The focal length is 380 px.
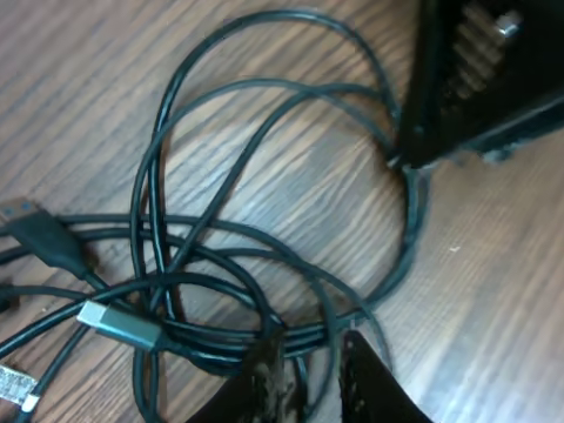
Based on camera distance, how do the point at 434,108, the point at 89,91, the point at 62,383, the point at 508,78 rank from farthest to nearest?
the point at 89,91 > the point at 62,383 > the point at 434,108 > the point at 508,78

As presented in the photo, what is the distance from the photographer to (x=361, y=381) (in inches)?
2.59

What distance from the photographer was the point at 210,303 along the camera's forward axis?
0.579 feet

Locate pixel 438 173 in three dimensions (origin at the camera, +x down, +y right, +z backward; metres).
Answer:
(-0.020, 0.082, -0.193)

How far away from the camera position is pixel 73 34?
192 mm

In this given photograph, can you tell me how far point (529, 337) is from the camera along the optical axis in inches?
7.19

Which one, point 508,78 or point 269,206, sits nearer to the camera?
point 508,78

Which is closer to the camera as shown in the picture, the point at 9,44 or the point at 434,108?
the point at 434,108

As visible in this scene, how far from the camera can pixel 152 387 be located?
0.17 meters

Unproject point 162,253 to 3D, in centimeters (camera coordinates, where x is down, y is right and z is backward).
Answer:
(1.9, -5.3, -17.6)

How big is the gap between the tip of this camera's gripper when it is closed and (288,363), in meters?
0.09

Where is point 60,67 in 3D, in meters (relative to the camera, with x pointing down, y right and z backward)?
(-0.068, -0.104, -0.189)

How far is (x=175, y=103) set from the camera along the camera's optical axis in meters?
0.19

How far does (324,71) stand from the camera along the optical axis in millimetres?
198

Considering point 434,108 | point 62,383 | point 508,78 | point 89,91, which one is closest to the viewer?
point 508,78

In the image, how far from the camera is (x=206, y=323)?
175 millimetres

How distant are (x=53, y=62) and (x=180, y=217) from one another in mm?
96

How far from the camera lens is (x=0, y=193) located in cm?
17.9

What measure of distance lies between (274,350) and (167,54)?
165 mm

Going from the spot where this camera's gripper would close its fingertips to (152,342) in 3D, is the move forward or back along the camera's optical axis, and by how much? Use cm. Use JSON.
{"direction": "forward", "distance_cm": 4.9}

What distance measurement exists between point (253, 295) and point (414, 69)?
4.54 inches

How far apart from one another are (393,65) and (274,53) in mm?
64

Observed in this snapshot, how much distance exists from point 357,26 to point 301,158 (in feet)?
0.27

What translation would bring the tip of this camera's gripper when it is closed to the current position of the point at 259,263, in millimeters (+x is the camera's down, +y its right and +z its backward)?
(-9, -19, -86)

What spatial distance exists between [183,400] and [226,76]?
0.15 meters

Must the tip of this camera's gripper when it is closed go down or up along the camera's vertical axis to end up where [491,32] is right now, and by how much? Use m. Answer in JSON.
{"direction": "up", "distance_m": 0.084}

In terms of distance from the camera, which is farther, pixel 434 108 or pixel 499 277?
pixel 499 277
